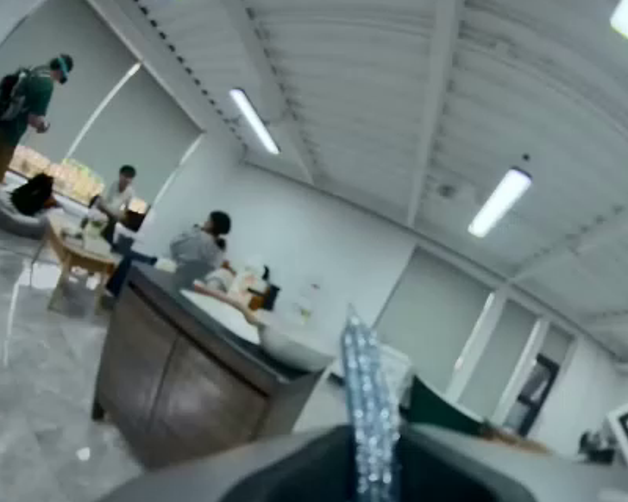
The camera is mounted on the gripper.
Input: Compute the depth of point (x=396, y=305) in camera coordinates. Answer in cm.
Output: Its depth is about 354.5 centimetres.
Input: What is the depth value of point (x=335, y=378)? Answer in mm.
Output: Close to 3092 millimetres.
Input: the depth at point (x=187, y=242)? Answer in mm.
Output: Approximately 1951 millimetres.
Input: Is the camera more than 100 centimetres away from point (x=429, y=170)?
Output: Yes.
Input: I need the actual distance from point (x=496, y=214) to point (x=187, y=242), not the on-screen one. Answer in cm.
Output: Around 283.5 centimetres.
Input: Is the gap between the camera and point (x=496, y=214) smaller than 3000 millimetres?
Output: Yes.
